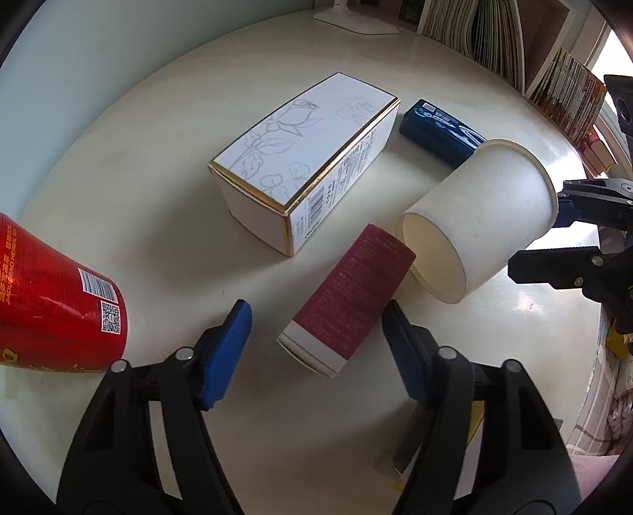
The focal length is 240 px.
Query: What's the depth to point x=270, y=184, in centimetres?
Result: About 9.7 cm
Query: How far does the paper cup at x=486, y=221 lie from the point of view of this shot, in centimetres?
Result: About 8.6 cm
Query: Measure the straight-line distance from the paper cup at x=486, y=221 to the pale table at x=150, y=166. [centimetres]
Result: About 23.3 cm
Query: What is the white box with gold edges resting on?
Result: A pale round table
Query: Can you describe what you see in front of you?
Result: A pale round table holds a white box with gold edges, a maroon and white box, a dark blue pack, a white cup on its side and a red container, with black gripper fingers reaching in and books in the background.
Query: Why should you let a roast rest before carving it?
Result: Resting helps the meat hold on to its juices when it is cut.
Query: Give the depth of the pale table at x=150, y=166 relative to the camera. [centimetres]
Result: About 16.1 cm
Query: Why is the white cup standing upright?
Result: It isn't; it's lying on its side.
